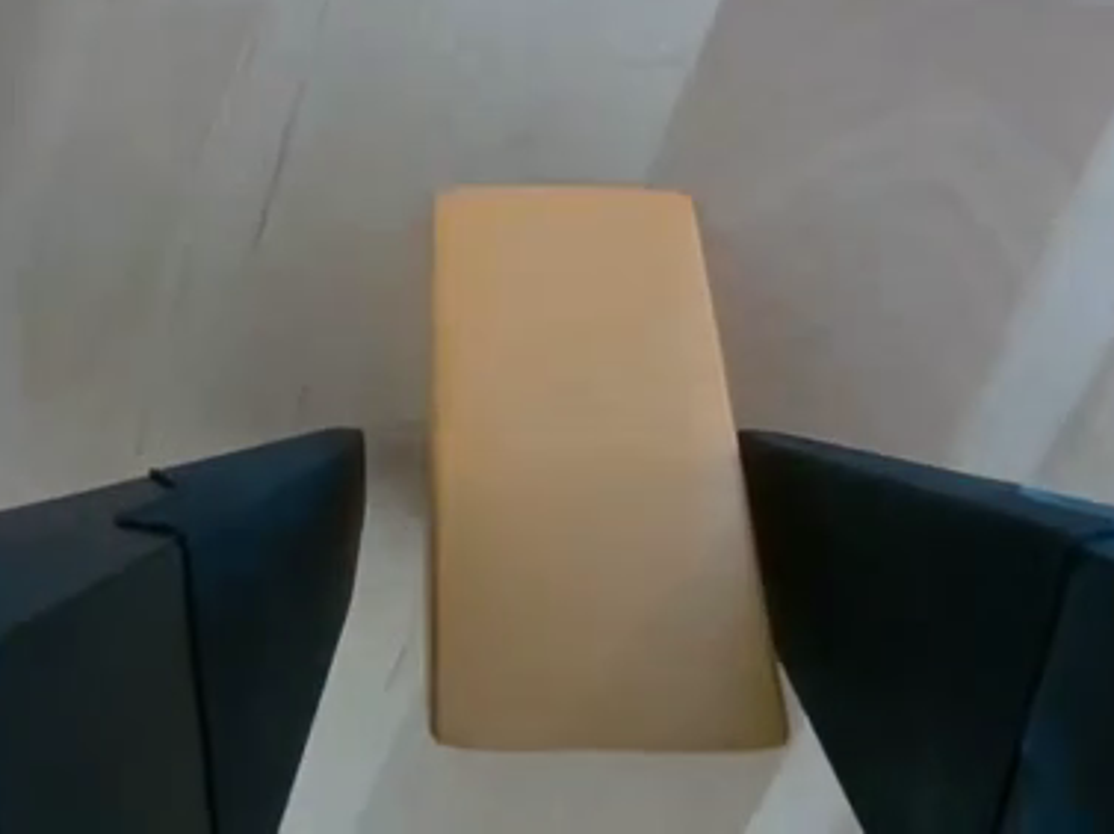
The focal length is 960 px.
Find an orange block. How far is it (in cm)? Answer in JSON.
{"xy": [595, 601], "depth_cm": 8.6}
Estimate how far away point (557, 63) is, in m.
0.11
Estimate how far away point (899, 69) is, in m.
0.11
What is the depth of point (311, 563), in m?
0.08
